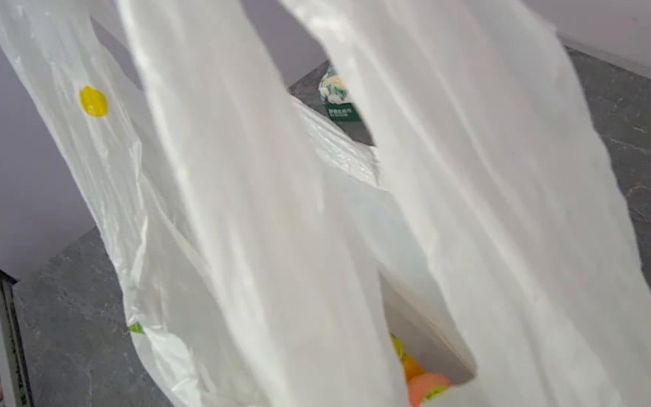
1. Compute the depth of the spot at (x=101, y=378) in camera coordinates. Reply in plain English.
Roughly 0.569 m from the viewpoint.
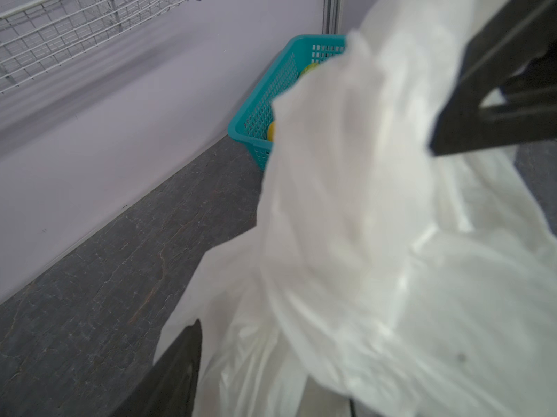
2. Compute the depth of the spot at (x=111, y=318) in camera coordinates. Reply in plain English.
Roughly 0.340 m from the viewpoint.
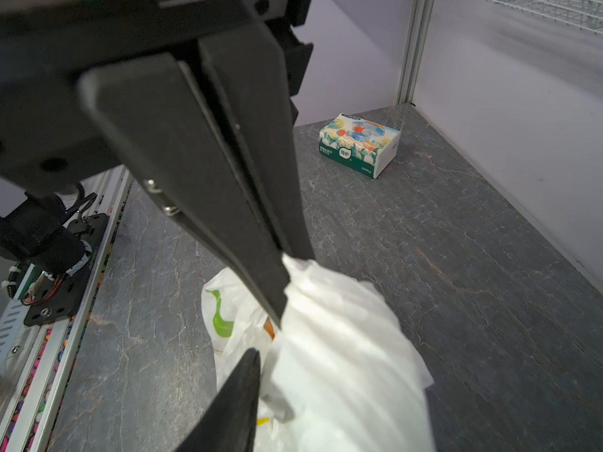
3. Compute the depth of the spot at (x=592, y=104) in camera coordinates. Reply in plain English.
Roughly 0.323 m from the viewpoint.
